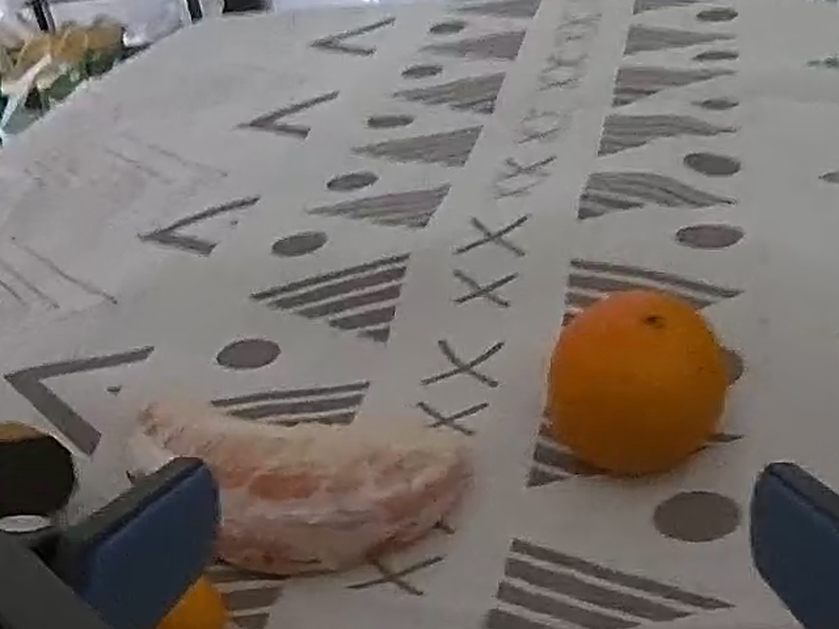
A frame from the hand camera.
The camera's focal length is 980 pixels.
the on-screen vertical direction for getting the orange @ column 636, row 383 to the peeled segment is down
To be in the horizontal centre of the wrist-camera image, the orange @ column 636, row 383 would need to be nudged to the left.
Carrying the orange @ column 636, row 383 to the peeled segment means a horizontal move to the left in the frame.
